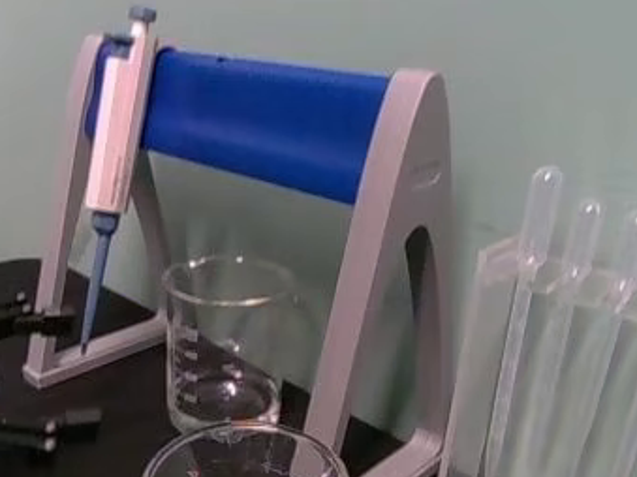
Prompt: How far is the surface at (x=247, y=280) from me, looking through this camera, in metres? Just the number.
Response: 0.549

Prompt: Any idea how far the surface at (x=352, y=141) is from the surface at (x=247, y=280), in metres? Just the number.
Response: 0.182

Prompt: Which would the camera see as farther away: the surface at (x=352, y=141) or the surface at (x=301, y=389)?
Response: surface at (x=301, y=389)

Prompt: Looking at this photo, what's the depth of the surface at (x=342, y=280), in metres? Just the number.
Response: 0.391

Prompt: What's the distance to the surface at (x=357, y=372) from the camera position, in metres? Just the number.
Response: 0.399

Prompt: Camera-wise, the surface at (x=491, y=314) or the surface at (x=91, y=76), which is closer?
Response: surface at (x=491, y=314)

